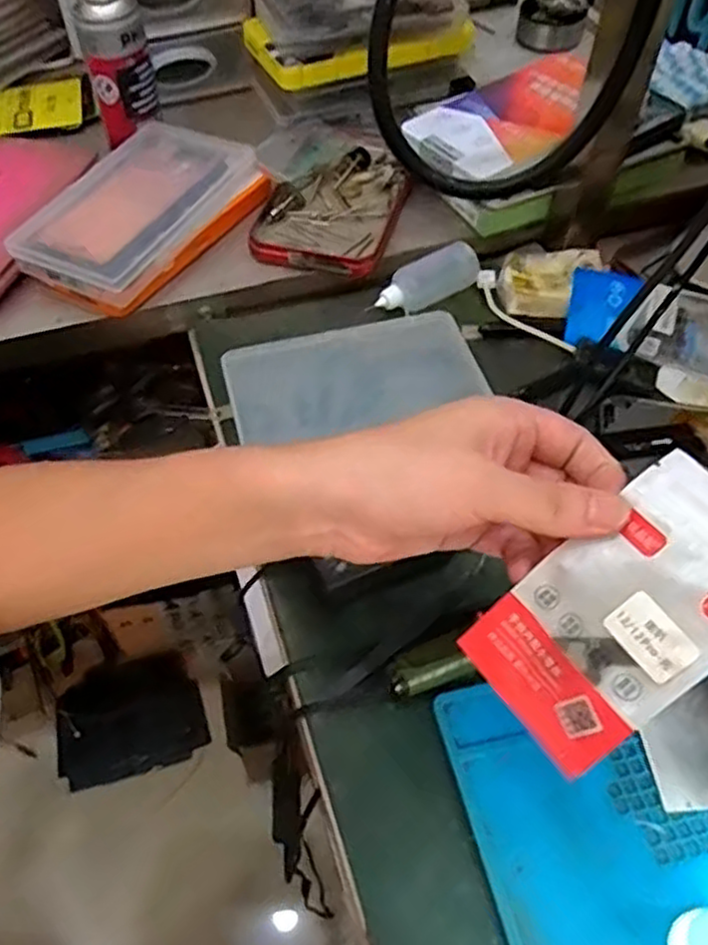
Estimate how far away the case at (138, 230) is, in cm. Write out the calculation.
Endpoints: (56, 290), (236, 142)
Physical size ≈ 18.7 cm
Size in the image = √((236 - 56)² + (290 - 142)²) = 233 px
Focal length ≈ 720 px
Depth = focal length · physical size / size in the image = 720 · 18.7 / 233 = 57.8 cm
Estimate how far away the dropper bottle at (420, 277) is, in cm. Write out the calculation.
Endpoints: (373, 308), (477, 256)
Physical size ≈ 9.1 cm
Size in the image = √((477 - 373)² + (308 - 256)²) = 116 px
Depth = focal length · physical size / size in the image = 720 · 9.1 / 116 = 56.5 cm
